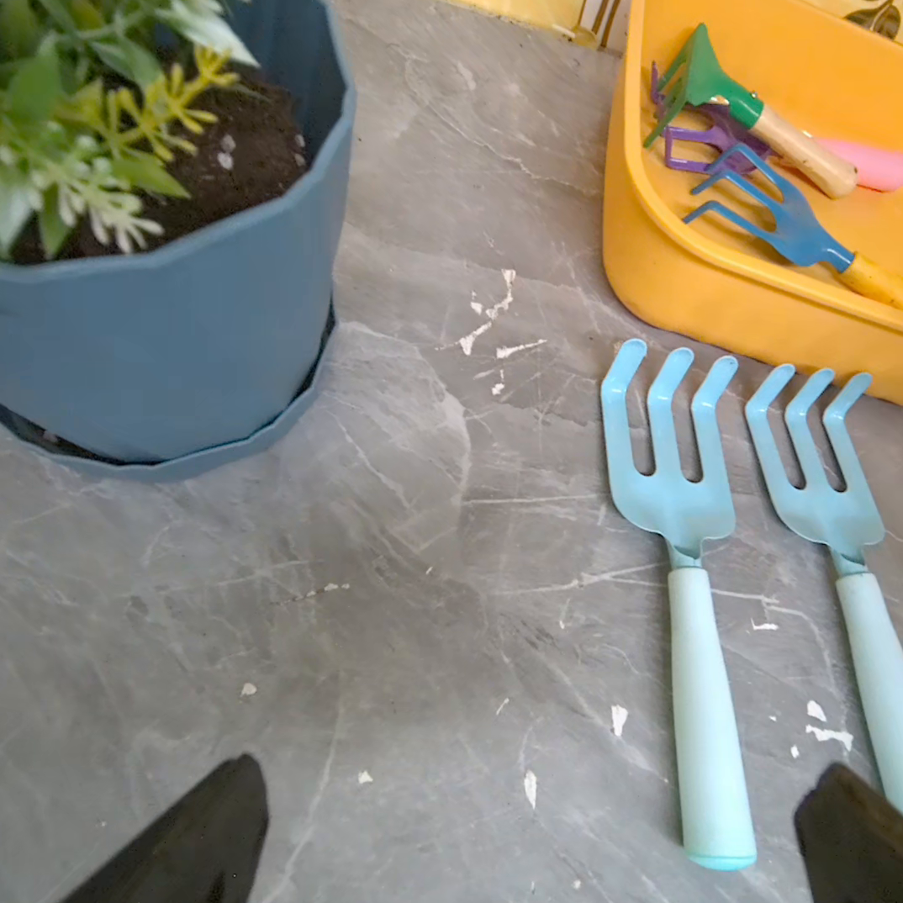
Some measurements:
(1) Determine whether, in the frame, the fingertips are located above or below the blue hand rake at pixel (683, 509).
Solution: Below
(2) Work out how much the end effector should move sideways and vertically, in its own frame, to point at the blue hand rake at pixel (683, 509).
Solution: Right by 7.6 centimeters, down by 4.7 centimeters
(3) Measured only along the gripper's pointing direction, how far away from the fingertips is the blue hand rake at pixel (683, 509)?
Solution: Approx. 17.0 centimeters
